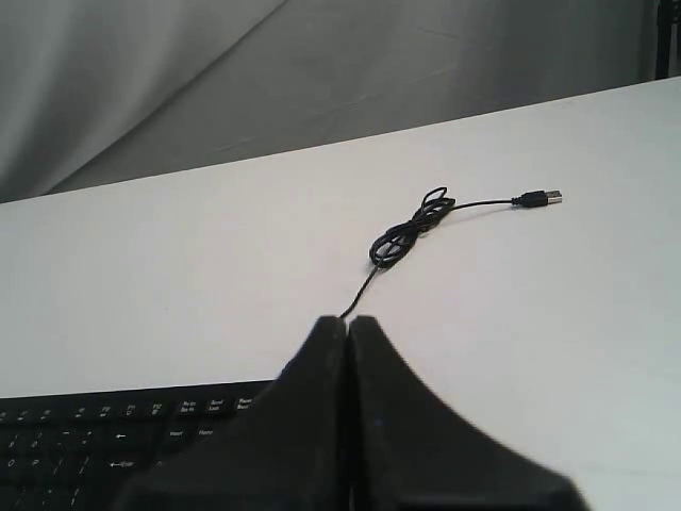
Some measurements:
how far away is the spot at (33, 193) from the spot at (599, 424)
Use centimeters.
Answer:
122
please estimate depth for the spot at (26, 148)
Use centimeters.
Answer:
111
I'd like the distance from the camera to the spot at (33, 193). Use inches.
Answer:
46
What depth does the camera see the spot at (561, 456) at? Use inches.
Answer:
10
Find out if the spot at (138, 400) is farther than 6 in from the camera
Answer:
Yes.
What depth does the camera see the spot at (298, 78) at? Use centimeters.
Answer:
104
